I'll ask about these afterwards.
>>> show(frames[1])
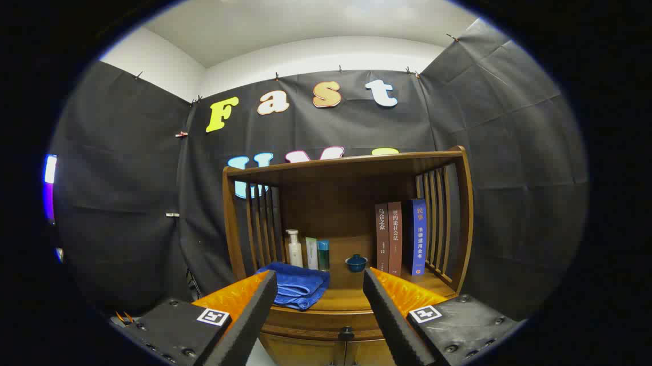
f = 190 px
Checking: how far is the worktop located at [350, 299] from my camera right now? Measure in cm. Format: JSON {"value_cm": 37.6}
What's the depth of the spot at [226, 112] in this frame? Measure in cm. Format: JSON {"value_cm": 127.8}
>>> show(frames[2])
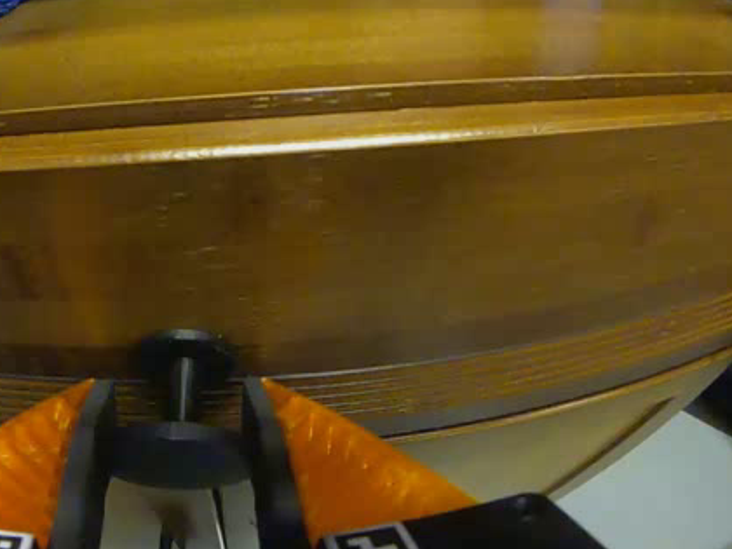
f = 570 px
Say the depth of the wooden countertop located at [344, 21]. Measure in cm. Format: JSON {"value_cm": 14.0}
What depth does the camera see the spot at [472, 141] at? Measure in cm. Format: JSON {"value_cm": 10.4}
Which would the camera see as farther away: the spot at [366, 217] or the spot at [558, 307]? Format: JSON {"value": "spot at [558, 307]"}
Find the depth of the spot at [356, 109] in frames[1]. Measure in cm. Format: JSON {"value_cm": 129.2}
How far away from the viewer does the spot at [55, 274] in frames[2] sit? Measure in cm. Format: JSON {"value_cm": 10.6}
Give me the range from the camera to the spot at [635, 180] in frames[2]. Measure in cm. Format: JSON {"value_cm": 12.1}
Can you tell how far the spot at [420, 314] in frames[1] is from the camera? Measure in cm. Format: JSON {"value_cm": 5.7}
